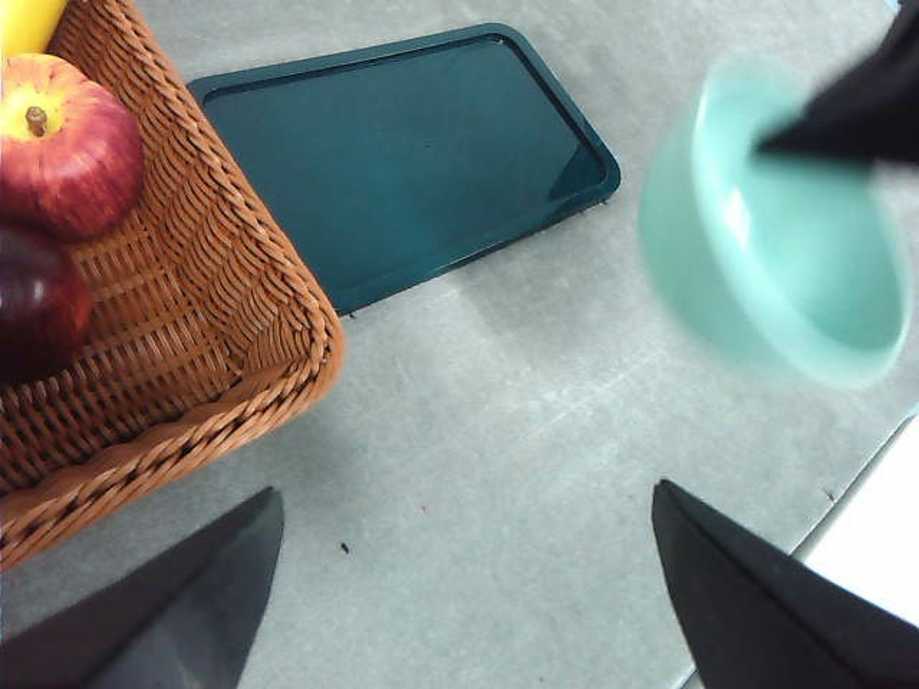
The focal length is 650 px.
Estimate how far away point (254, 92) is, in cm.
39.1
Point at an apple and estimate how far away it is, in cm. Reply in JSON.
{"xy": [65, 144], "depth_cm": 25.7}
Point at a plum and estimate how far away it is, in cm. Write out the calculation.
Position in the image: (36, 302)
Endpoints: (45, 238), (45, 376)
Span in the image = 376 - 238 = 138 px
Physical span: about 5.5 cm
Distance from the camera = focal length * physical span / span in the image = 650 * 5.5 / 138 = 25.9 cm
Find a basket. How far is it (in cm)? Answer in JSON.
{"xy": [188, 323], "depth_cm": 31.4}
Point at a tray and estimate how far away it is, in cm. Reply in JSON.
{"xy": [404, 160], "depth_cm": 41.3}
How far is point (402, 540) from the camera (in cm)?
31.8
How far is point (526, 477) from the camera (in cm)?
35.7
